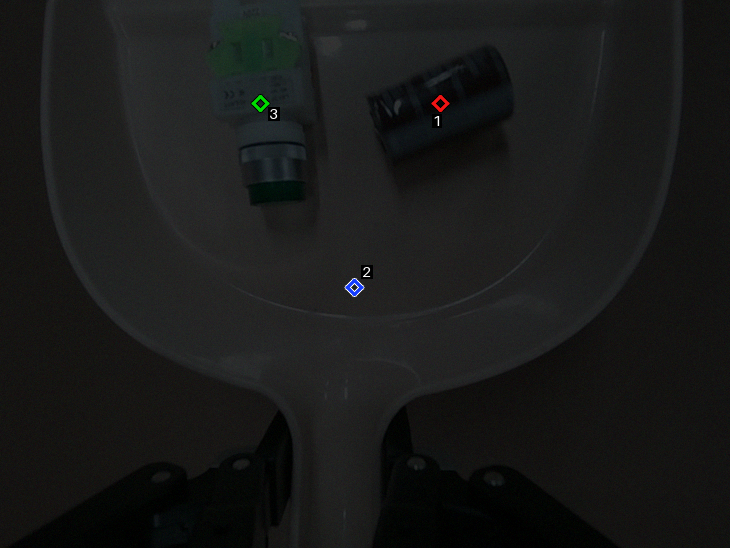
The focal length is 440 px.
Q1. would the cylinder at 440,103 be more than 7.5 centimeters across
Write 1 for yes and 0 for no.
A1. 0

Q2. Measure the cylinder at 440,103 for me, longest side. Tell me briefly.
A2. That's around 6.2 centimeters.

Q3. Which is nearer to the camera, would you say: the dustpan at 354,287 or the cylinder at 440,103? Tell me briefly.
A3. The cylinder is in front.

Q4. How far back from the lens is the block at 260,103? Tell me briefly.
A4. The depth is 19.6 centimeters.

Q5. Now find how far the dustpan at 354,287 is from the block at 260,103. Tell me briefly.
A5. It comes to 9.6 centimeters.

